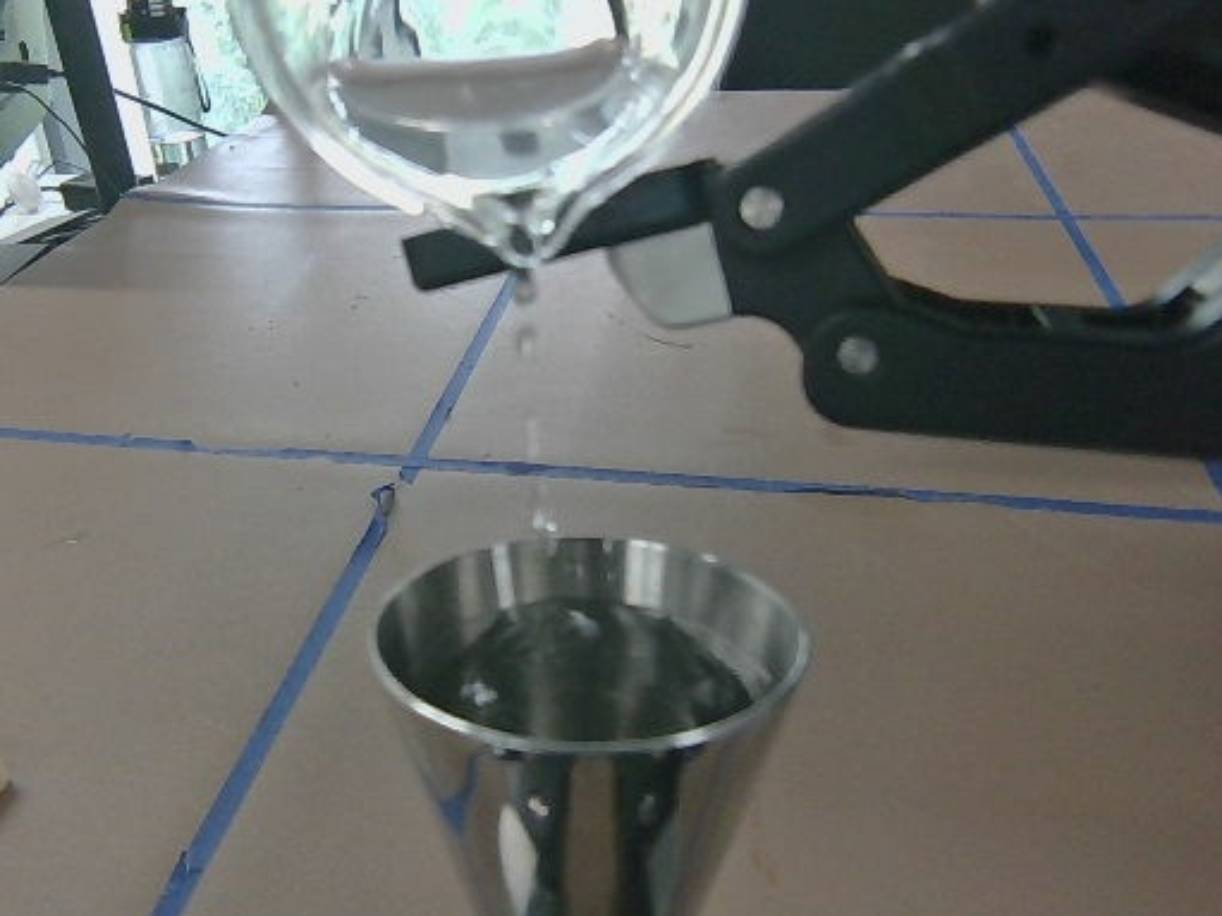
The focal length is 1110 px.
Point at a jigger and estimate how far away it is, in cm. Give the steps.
Pixel: (589, 833)
Endpoints: (414, 762), (759, 762)
Apparent span = 759 − 414 = 345 px
Real span ≈ 5.3 cm
Depth = focal length × real span / apparent span = 1110 × 5.3 / 345 = 17.1 cm
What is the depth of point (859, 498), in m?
0.540
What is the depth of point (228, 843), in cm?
38.5
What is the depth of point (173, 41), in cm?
126.7
